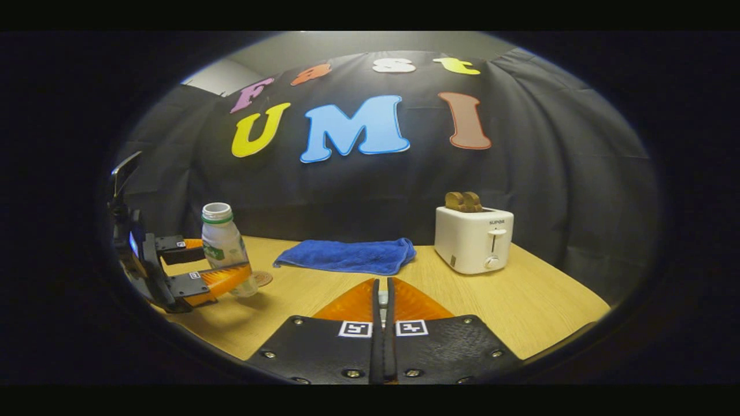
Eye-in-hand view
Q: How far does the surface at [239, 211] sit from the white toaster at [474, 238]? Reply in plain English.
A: Going straight from the white toaster at [474, 238] to the surface at [239, 211] covers 896 mm.
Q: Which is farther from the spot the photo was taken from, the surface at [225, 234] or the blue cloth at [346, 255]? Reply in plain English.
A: Looking at the surface at [225, 234] and the blue cloth at [346, 255], the one further back is the blue cloth at [346, 255].
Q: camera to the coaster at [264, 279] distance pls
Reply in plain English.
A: The coaster at [264, 279] sits 345 mm from the camera.
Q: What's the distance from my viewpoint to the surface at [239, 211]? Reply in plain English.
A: Along the camera's viewing axis, the surface at [239, 211] is 684 mm out.
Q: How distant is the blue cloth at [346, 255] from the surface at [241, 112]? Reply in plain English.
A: From the surface at [241, 112] to the blue cloth at [346, 255] it is 967 mm.
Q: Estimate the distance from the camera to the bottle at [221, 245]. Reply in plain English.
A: The bottle at [221, 245] has a depth from the camera of 171 mm.
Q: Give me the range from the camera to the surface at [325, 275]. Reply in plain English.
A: The estimated depth of the surface at [325, 275] from the camera is 391 mm.
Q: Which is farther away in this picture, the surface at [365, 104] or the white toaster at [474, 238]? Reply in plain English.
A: Between the white toaster at [474, 238] and the surface at [365, 104], the one that lies farther from the camera is the surface at [365, 104].
